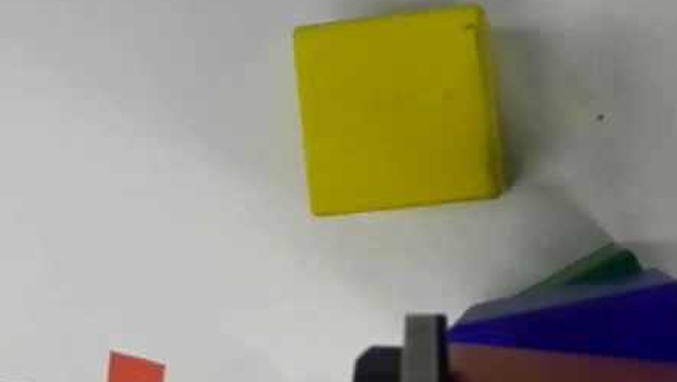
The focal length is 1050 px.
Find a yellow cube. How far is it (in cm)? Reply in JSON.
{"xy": [393, 73], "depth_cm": 26.6}
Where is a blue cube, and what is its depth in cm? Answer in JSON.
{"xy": [625, 319], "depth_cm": 21.3}
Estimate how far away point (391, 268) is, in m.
0.319
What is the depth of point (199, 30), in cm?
32.5
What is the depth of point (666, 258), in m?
0.308
